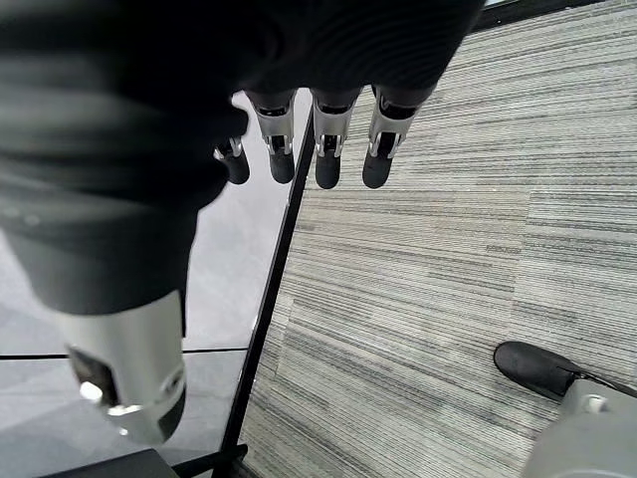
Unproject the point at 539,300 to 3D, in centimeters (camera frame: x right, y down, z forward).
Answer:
(40.6, 7.7, 54.3)

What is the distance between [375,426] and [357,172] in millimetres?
599

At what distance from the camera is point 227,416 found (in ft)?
2.79

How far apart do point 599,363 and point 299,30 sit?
650mm

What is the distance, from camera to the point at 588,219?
529mm

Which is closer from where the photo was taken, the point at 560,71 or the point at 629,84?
the point at 629,84

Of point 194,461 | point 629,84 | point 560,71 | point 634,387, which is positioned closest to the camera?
point 634,387

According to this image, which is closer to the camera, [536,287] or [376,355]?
[536,287]

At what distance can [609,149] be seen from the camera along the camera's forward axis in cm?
53.1

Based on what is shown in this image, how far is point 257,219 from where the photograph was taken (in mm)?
815

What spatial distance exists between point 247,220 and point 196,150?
2.418ft

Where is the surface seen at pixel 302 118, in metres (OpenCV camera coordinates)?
(-0.005, -0.381, 0.873)

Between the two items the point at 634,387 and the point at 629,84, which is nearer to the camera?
the point at 634,387

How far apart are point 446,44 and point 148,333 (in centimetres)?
10.4

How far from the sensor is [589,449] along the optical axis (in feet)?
0.80

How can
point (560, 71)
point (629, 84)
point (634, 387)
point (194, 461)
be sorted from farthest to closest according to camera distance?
point (194, 461) > point (560, 71) > point (629, 84) > point (634, 387)

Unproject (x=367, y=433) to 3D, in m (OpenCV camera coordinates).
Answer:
(0.133, 0.372, 0.659)

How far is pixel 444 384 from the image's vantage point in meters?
0.60

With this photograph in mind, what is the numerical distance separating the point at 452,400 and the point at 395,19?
2.159 feet

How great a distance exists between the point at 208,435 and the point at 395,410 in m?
0.49

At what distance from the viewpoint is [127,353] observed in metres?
0.07

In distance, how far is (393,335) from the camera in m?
0.67

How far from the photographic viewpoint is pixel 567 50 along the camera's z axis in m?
0.60
